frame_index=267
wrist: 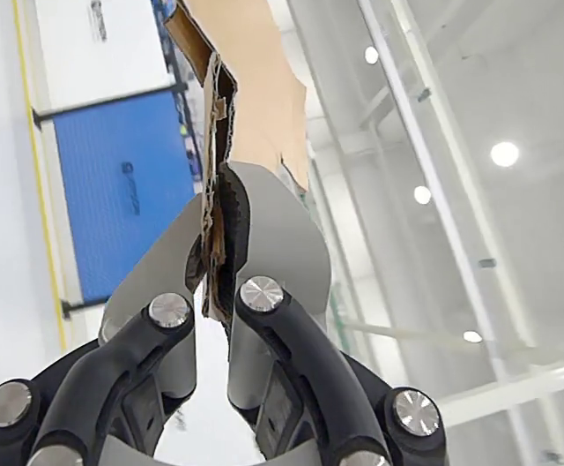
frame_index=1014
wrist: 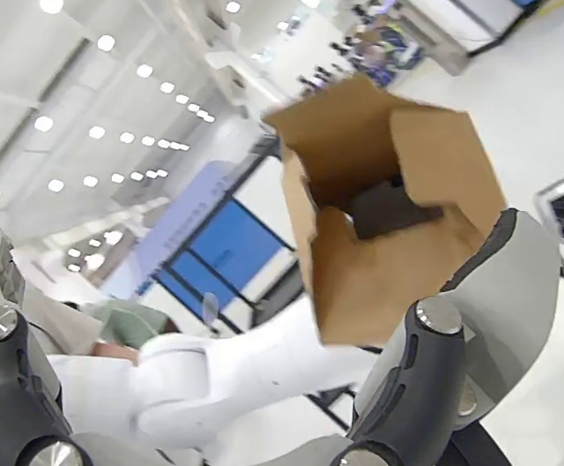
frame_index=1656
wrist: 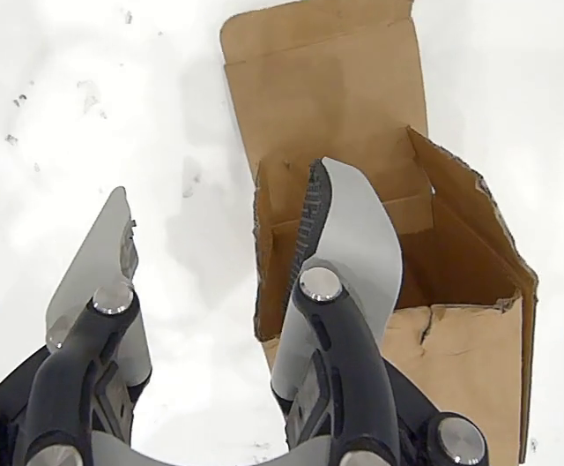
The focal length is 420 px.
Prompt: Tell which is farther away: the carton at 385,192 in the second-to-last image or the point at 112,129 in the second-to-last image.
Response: The point at 112,129 in the second-to-last image.

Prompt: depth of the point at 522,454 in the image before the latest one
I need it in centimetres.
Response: 45 centimetres.

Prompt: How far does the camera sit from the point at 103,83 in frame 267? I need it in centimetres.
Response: 301 centimetres.

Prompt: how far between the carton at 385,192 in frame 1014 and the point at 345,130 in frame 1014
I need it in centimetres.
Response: 4 centimetres.

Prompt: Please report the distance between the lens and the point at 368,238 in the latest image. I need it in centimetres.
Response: 10 centimetres.

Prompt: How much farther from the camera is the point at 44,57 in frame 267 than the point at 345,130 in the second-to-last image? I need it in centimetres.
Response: 276 centimetres.

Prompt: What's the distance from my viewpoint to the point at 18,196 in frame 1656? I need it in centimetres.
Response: 20 centimetres.

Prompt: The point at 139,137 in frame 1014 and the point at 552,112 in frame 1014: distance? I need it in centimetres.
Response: 488 centimetres.

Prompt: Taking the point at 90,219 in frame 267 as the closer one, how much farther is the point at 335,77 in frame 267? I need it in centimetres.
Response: 242 centimetres.

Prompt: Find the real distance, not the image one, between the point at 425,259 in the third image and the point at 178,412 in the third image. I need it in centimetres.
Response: 18 centimetres.

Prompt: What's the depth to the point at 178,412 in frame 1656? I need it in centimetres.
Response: 27 centimetres.

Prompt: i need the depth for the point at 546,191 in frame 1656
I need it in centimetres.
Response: 21 centimetres.

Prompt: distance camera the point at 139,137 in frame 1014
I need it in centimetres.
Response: 573 centimetres.

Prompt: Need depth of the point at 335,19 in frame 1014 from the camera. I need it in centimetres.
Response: 537 centimetres.

